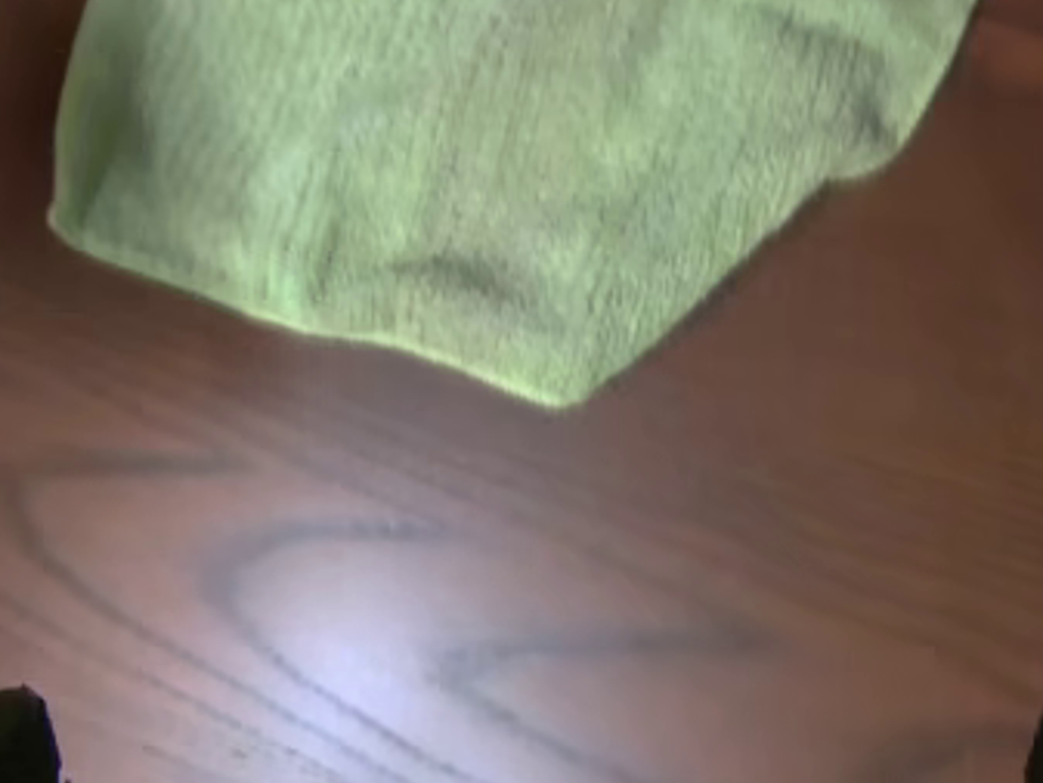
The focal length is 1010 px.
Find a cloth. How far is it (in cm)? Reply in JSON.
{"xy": [471, 85], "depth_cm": 33.6}
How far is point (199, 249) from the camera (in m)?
0.362
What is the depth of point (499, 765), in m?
0.337
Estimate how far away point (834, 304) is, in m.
0.311
